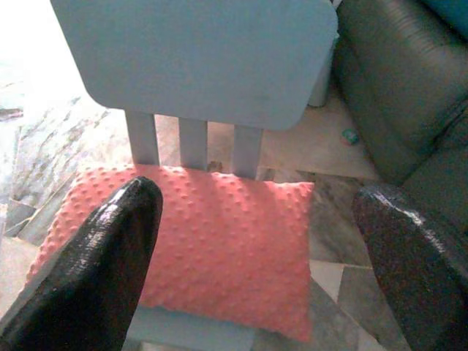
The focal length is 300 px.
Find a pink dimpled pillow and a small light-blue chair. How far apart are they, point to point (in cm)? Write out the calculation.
Pink dimpled pillow: pixel (197, 241), depth ≈ 42.9 cm
Small light-blue chair: pixel (197, 58), depth ≈ 40.7 cm
Gap in the image plane ≈ 25.6 cm
Depth gap = 42.9 - 40.7 = 2.2 cm
Distance = √(gap in the image plane² + depth gap²) = √(25.6² + 2.2²) = 25.7 cm
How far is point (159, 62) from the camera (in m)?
0.418
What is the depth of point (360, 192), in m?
0.098
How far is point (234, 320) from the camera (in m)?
0.416
